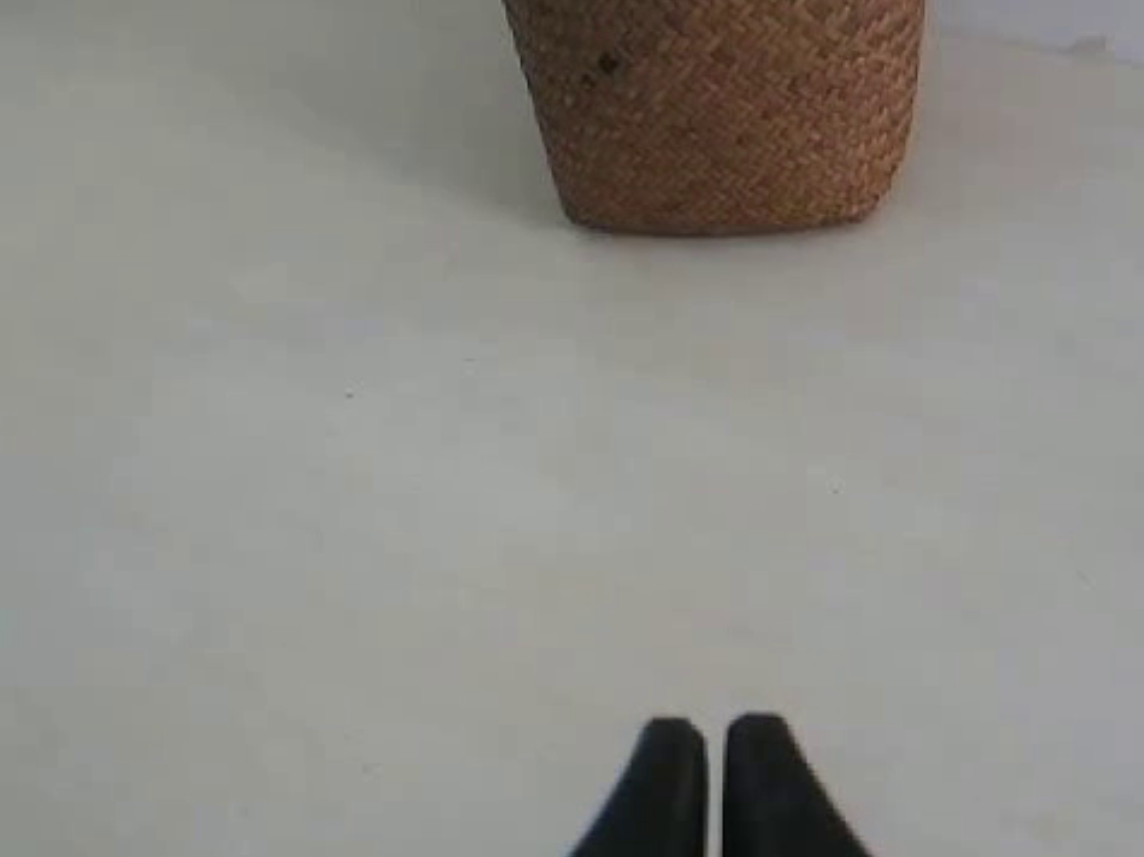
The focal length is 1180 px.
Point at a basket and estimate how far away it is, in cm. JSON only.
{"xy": [706, 78], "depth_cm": 52.0}
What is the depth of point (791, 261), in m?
0.586
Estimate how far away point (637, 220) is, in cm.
59.4
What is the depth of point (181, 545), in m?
0.496
